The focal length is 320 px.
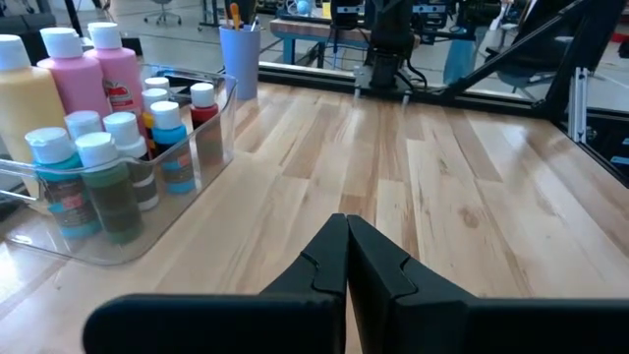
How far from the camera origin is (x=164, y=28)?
200.83 inches

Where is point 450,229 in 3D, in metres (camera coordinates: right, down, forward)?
(0.149, 0.055, 0.353)

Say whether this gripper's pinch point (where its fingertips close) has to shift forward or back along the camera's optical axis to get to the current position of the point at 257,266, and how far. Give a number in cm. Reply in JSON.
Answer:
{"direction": "forward", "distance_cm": 17.9}

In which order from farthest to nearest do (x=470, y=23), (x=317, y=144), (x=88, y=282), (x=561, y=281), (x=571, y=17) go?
1. (x=470, y=23)
2. (x=571, y=17)
3. (x=317, y=144)
4. (x=561, y=281)
5. (x=88, y=282)

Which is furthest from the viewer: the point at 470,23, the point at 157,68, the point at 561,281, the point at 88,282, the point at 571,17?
the point at 470,23

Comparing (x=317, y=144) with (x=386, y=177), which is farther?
(x=317, y=144)

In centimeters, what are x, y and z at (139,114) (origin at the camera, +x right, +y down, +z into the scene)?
(-20.9, -7.7, 37.3)

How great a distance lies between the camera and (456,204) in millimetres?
394

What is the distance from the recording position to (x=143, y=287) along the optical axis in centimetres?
26.0

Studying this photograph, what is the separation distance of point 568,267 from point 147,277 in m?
0.400

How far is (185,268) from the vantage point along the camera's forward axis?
0.919 ft

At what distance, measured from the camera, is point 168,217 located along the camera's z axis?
0.328 meters

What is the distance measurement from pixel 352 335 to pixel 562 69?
0.697 meters

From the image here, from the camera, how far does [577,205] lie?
16.19 inches

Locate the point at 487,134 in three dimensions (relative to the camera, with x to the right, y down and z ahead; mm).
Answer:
(321, -85, 592)

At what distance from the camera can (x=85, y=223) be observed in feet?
0.904

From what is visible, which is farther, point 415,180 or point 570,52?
point 570,52

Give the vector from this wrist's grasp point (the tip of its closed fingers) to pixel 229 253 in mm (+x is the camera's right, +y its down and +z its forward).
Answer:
(-92, 50, 190)

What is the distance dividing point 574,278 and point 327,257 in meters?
0.347

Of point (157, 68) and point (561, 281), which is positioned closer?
point (561, 281)

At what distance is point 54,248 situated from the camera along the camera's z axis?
0.283 meters

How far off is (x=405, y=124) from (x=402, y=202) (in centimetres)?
25.5

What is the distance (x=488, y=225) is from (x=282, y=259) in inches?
9.43

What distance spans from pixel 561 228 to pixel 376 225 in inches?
8.70

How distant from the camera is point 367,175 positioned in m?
0.435

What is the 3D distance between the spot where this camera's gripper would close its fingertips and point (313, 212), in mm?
252

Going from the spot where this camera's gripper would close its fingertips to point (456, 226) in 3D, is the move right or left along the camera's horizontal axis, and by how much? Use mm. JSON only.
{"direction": "right", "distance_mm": 148}
